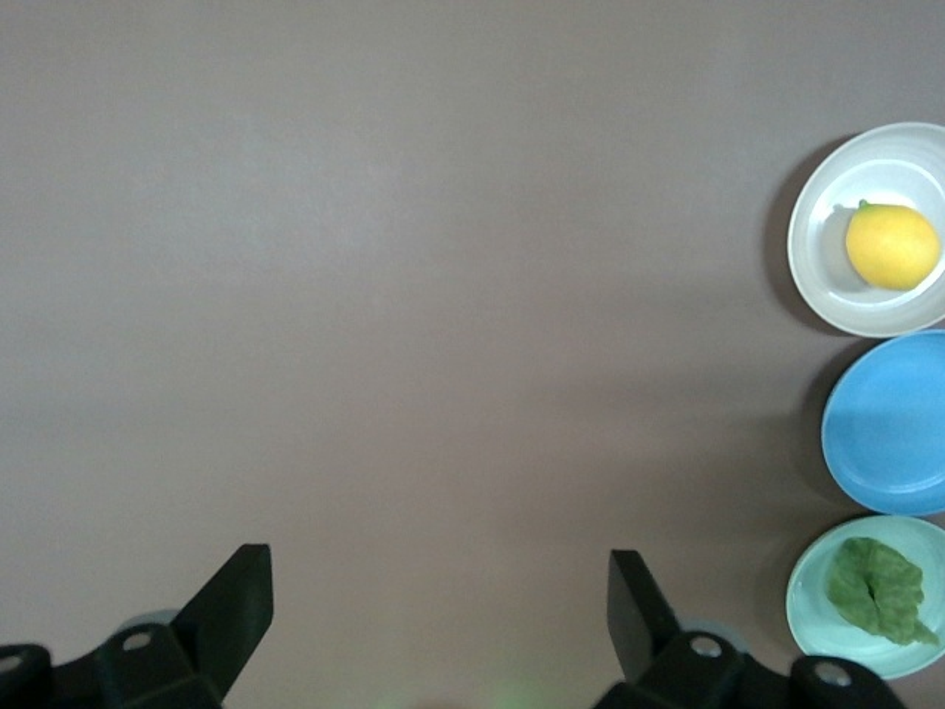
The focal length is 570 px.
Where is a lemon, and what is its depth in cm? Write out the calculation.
Location: (894, 247)
Edge pixels: (888, 289), (897, 205)
Size in the image = √((897 − 888)² + (289 − 205)²) = 84 px
Real size ≈ 7.4 cm
Depth = focal length × real size ÷ size in the image = 570 × 7.4 ÷ 84 = 50.2 cm
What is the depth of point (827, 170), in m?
0.536
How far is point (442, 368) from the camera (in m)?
0.601
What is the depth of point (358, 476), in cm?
62.7
